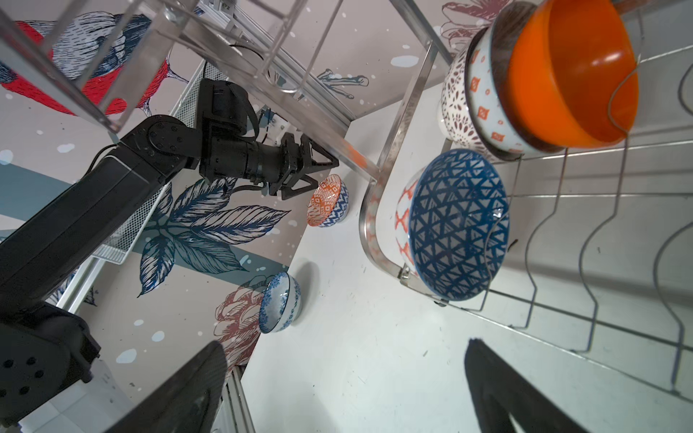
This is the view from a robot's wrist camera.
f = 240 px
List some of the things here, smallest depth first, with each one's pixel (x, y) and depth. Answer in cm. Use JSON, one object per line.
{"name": "orange bowl", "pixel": [593, 141], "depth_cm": 16.7}
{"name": "white orange patterned bowl", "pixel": [489, 106], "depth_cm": 18.5}
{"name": "white orange patterned bowl", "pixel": [402, 211], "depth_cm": 18.7}
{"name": "white orange patterned bowl", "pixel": [454, 120], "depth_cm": 21.3}
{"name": "blue white floral bowl", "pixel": [452, 224], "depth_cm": 24.9}
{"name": "blue white floral bowl", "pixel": [280, 304], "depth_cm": 53.9}

